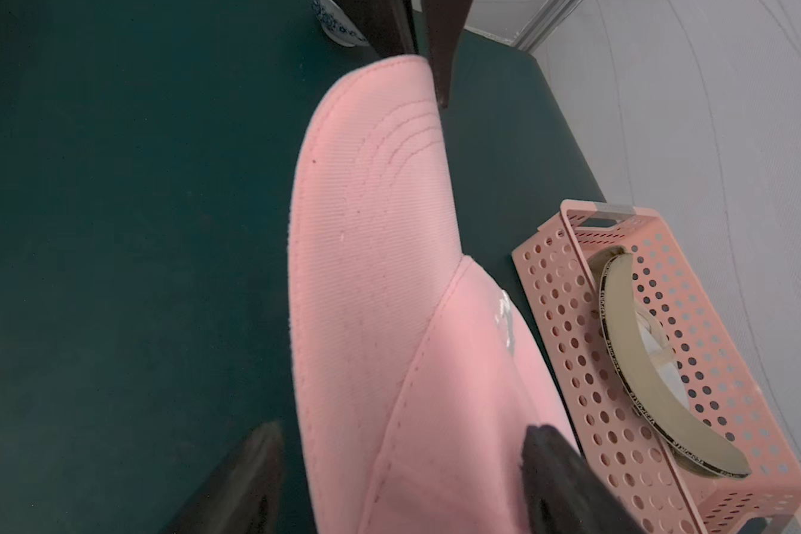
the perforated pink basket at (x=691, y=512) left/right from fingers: Right: 22.3 cm.
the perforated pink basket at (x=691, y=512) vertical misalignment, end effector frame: Down: 23.3 cm.
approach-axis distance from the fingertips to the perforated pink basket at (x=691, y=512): 12.0 cm.
